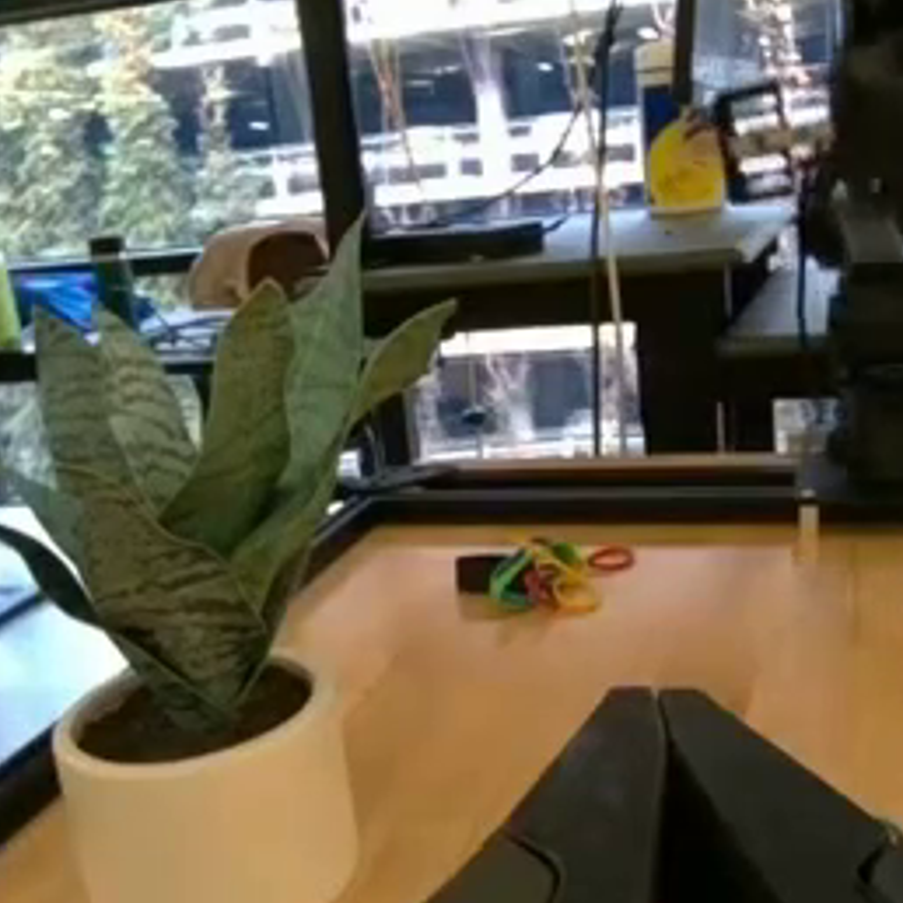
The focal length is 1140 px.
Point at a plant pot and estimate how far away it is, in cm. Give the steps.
Position in the image: (211, 838)
Endpoints: (72, 831), (349, 787)
Apparent size = sqrt((349 - 72)**2 + (831 - 787)**2) = 280 px
True size ~ 9.4 cm
Depth = focal length * true size / apparent size = 1140 * 9.4 / 280 = 38.3 cm
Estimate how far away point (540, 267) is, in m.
1.09
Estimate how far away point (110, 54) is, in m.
3.32
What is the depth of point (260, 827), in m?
0.38
